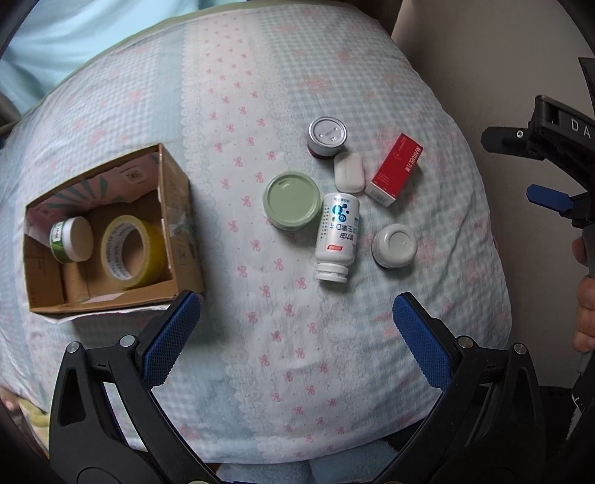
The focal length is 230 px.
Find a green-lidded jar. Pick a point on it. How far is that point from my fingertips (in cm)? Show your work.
Where the fingertips would meet: at (296, 287), depth ≈ 13.1 cm
Green-lidded jar: at (292, 200), depth ≈ 27.0 cm
Ahead = object depth - fingertip depth = 27.0 - 13.1 = 13.9 cm
Right of the fingertips ≈ -0.5 cm
Down from the fingertips ≈ -6.7 cm
Total distance = sqrt(ahead^2 + right^2 + down^2) = sqrt(13.9^2 + (-0.5)^2 + (-6.7)^2) = 15.4 cm
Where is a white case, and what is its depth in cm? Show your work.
Location: (348, 172)
Edges: (333, 173), (364, 172)
Apparent size = sqrt((364 - 333)^2 + (173 - 172)^2) = 31 px
True size ≈ 4.3 cm
Distance = focal length * true size / apparent size = 230 * 4.3 / 31 = 31.9 cm
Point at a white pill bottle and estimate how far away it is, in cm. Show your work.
Location: (336, 235)
Edges: (331, 281), (343, 192)
Apparent size = sqrt((343 - 331)^2 + (281 - 192)^2) = 90 px
True size ≈ 10.7 cm
Distance = focal length * true size / apparent size = 230 * 10.7 / 90 = 27.3 cm
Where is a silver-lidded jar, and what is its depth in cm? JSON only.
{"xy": [327, 135], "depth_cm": 29.0}
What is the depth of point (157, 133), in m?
0.304
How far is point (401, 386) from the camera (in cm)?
25.5
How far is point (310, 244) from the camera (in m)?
0.299
